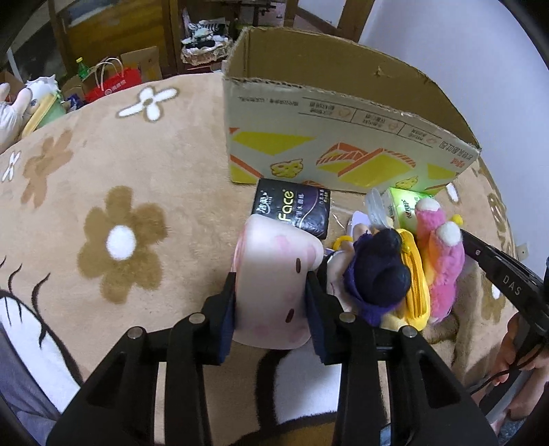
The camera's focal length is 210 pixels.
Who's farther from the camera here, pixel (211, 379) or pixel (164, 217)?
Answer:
pixel (164, 217)
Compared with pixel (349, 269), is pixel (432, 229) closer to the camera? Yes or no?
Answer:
no
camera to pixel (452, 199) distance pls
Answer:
0.232 m
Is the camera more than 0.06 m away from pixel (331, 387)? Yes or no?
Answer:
yes
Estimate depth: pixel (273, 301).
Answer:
0.096 m
